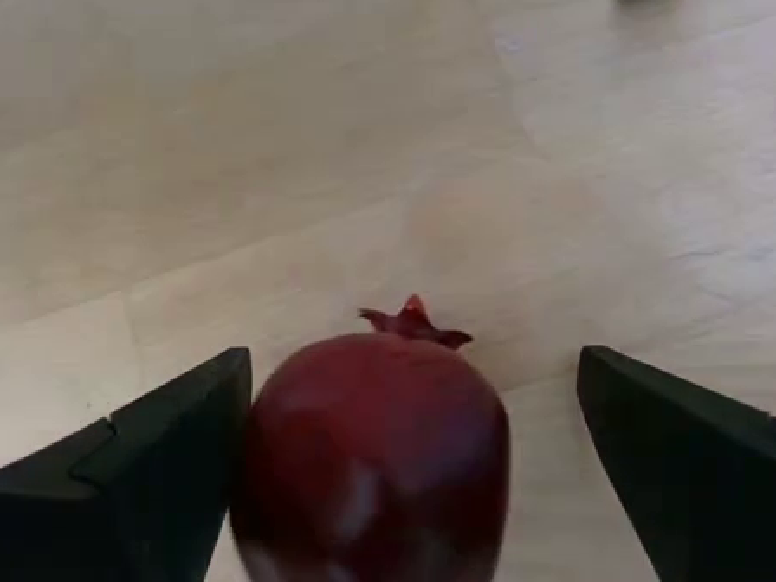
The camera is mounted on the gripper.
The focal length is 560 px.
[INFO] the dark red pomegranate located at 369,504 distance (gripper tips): 3.3 cm
